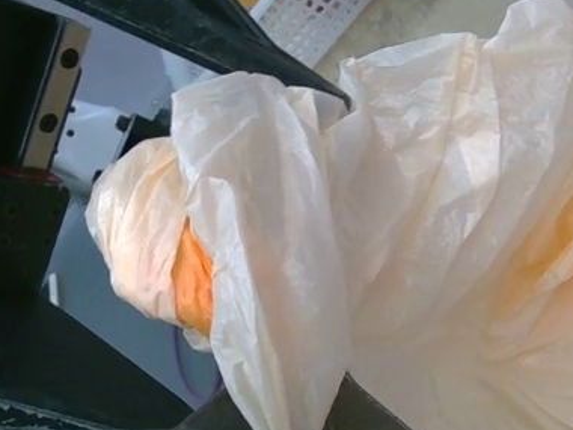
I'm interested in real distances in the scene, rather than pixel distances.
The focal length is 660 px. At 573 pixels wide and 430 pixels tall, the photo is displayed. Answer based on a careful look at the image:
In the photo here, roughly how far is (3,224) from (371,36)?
45.3 centimetres

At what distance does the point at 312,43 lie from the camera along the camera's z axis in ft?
1.97

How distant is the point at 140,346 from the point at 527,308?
570 mm

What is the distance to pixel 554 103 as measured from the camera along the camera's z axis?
0.519 ft

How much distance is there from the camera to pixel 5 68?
18.0 centimetres

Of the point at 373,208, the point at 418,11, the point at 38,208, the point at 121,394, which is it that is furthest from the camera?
the point at 418,11

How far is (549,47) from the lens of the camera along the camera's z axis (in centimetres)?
16.1

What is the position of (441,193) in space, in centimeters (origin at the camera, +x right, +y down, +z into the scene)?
(3.7, -0.5, 15.4)

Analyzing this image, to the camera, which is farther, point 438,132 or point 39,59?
point 39,59

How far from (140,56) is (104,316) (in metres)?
0.32

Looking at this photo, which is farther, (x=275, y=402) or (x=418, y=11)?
(x=418, y=11)

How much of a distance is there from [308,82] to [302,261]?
50 mm

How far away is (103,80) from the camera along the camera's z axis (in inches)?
32.44

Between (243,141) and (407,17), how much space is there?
0.48 m

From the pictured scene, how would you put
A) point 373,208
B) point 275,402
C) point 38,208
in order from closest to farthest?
point 275,402 → point 373,208 → point 38,208

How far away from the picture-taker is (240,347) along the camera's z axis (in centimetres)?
9.6

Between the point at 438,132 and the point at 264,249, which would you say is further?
the point at 438,132

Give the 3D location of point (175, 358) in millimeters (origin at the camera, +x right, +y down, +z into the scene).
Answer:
(-108, 140, 640)

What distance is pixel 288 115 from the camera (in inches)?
4.81

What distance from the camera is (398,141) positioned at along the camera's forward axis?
0.15m

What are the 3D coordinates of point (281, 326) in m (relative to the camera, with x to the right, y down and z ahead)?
(-0.001, 0.017, 0.100)

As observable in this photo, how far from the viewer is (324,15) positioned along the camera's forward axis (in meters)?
0.58

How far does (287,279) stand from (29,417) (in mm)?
83
